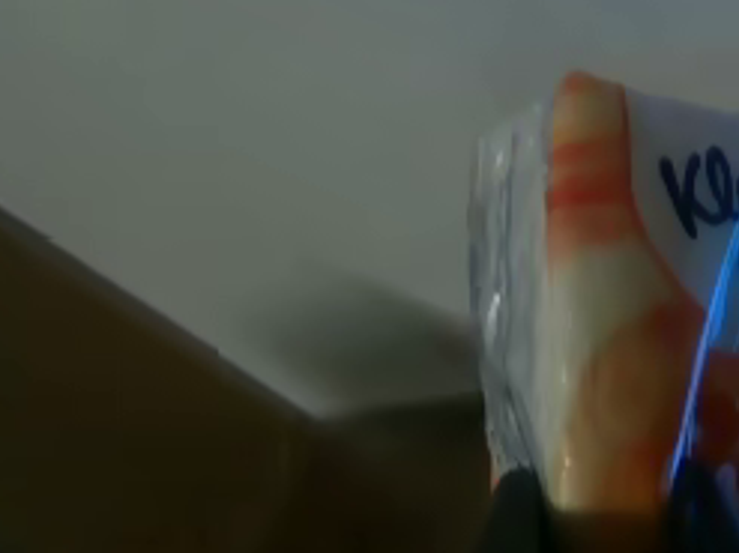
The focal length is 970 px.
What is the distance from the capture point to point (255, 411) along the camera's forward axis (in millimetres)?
873

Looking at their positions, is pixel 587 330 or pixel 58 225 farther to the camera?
pixel 58 225

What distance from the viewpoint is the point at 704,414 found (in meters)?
0.096

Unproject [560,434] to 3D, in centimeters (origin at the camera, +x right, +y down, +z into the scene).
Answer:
(1.7, 1.4, 8.7)

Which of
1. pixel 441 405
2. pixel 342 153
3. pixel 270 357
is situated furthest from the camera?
pixel 270 357

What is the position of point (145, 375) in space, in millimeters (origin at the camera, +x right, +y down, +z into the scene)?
(-175, 78, 861)

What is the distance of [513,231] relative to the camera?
10.4 cm

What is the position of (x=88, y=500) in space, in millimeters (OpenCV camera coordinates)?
(-208, 171, 830)

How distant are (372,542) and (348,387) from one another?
13.7 cm

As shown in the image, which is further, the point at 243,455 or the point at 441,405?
the point at 243,455

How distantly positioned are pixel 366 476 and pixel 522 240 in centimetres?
60.6

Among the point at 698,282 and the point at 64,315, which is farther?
the point at 64,315

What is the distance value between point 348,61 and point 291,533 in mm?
490

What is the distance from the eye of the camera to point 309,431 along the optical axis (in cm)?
86.8

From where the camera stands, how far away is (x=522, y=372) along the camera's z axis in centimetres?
9.9

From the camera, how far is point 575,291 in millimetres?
90

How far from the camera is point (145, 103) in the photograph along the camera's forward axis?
0.488m

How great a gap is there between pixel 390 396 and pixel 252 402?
0.759 feet

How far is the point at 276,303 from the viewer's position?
638 millimetres

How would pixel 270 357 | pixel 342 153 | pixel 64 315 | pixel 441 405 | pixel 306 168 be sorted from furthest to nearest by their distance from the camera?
1. pixel 64 315
2. pixel 270 357
3. pixel 441 405
4. pixel 306 168
5. pixel 342 153

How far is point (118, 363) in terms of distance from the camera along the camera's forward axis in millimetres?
857

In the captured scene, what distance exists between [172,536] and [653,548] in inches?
31.26

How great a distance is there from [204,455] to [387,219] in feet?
1.569
